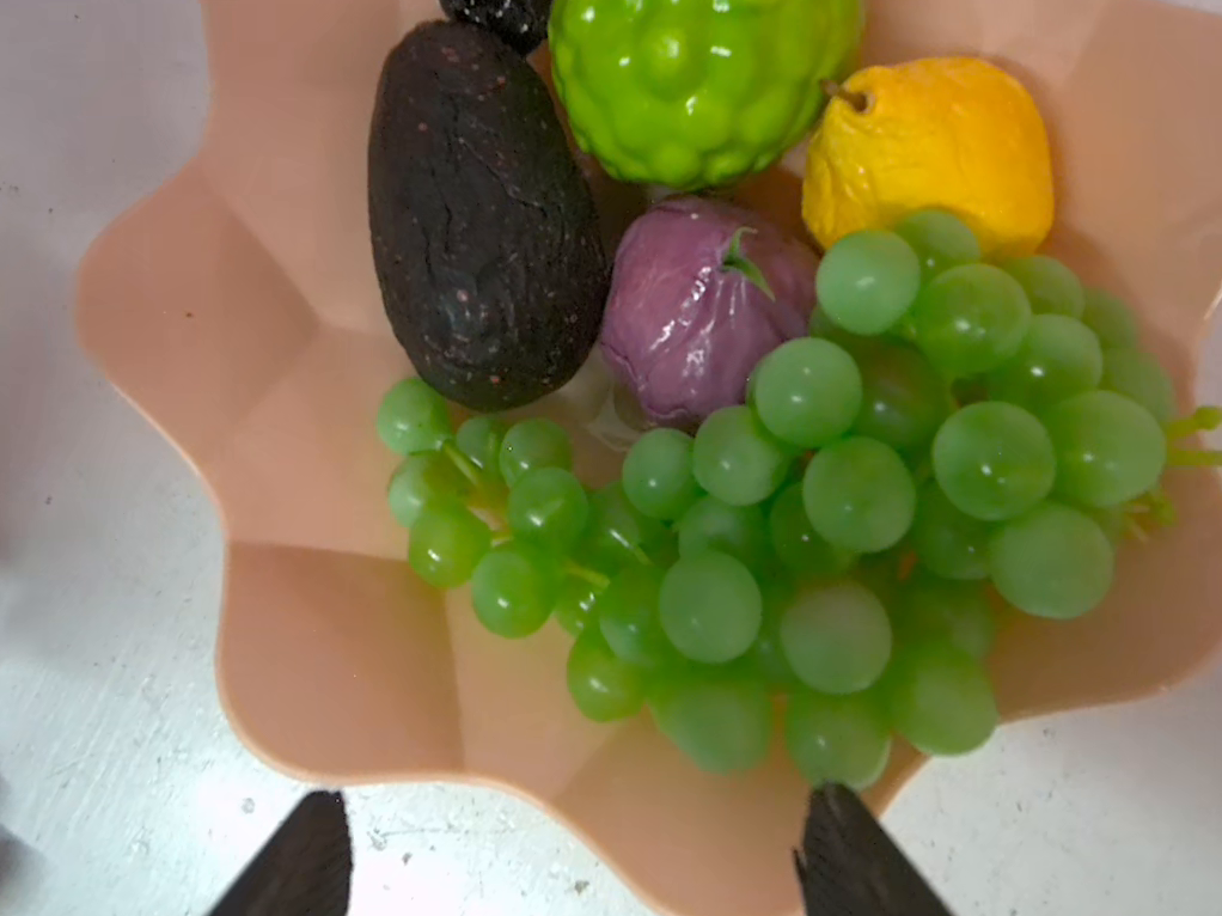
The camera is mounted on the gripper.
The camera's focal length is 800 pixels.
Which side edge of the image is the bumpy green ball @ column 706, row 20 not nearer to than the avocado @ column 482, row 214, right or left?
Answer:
Left.
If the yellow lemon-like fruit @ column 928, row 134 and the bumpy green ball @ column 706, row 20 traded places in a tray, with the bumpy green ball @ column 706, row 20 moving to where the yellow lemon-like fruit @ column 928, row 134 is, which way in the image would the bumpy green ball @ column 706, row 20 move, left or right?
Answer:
Right.
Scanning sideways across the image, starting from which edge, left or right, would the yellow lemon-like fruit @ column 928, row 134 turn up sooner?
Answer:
Right.
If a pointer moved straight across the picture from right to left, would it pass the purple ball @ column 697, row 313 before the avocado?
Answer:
Yes.
